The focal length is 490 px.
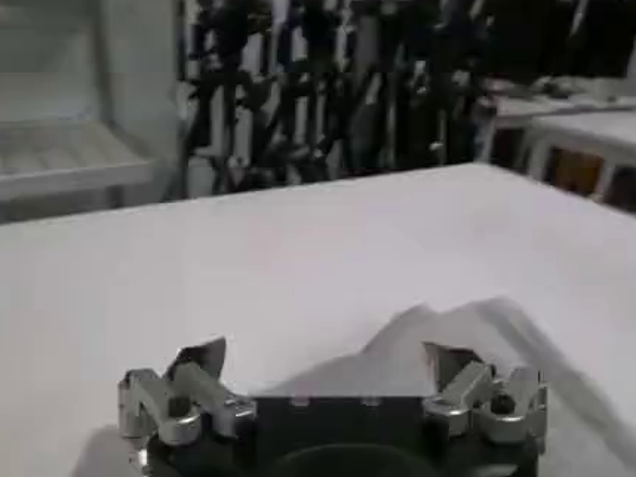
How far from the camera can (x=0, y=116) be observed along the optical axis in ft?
3.54

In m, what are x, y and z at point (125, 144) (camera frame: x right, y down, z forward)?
(-0.421, -0.206, 1.047)

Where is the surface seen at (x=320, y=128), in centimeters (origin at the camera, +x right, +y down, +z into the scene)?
(0.8, -33.8, 149.6)

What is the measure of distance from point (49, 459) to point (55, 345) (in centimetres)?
10.6

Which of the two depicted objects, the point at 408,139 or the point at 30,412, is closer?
the point at 30,412

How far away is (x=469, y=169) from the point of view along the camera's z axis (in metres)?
0.88

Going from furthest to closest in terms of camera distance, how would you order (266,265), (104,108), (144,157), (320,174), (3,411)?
(320,174)
(104,108)
(144,157)
(266,265)
(3,411)

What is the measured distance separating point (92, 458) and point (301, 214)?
15.77 inches

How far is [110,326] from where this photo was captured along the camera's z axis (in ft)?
1.23

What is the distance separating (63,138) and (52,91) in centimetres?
16.5

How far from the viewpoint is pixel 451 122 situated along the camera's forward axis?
160.9 cm

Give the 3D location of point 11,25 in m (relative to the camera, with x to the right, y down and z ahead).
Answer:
(-0.671, -0.465, 1.027)

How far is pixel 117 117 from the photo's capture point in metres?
1.20

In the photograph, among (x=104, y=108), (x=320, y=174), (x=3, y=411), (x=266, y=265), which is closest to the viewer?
(x=3, y=411)

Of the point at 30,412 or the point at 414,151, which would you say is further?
the point at 414,151

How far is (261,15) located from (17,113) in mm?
614

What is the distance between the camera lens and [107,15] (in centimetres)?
109.8

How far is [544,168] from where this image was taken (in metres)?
1.54

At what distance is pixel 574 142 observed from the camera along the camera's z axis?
1413 millimetres

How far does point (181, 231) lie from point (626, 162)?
4.155 ft

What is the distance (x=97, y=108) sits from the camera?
1.18 meters

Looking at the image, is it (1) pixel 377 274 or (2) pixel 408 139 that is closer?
(1) pixel 377 274

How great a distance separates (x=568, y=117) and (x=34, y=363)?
1661mm
